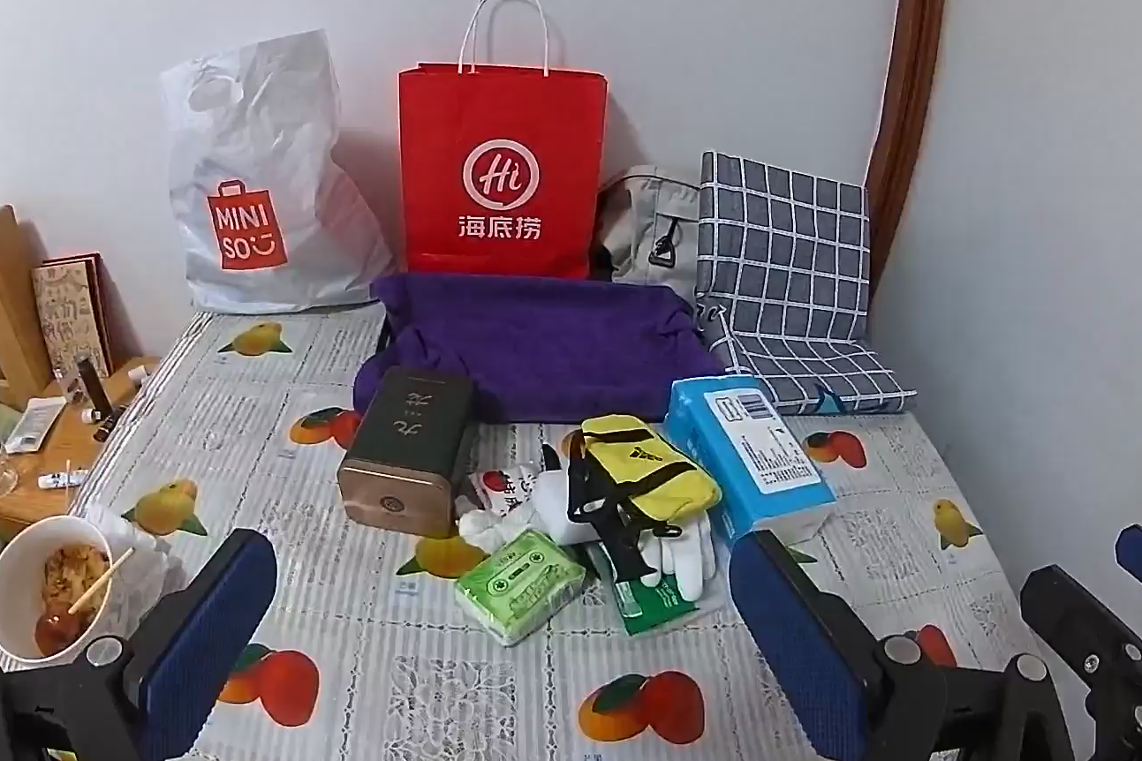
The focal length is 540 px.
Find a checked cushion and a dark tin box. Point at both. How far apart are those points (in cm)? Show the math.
Checked cushion: pixel (787, 277), depth ≈ 59.3 cm
Dark tin box: pixel (411, 450), depth ≈ 37.6 cm
Difference in the image plane ≈ 44.8 cm
Depth difference = 59.3 - 37.6 = 21.7 cm
Straight-line distance = sqrt(difference in the image plane^2 + depth difference^2) = sqrt(44.8^2 + 21.7^2) = 49.8 cm
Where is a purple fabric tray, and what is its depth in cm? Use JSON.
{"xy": [548, 339], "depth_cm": 59.8}
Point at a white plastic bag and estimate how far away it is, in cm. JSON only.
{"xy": [260, 180], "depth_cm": 48.2}
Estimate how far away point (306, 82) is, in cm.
44.5
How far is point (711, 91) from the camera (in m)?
0.632
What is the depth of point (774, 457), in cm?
39.2
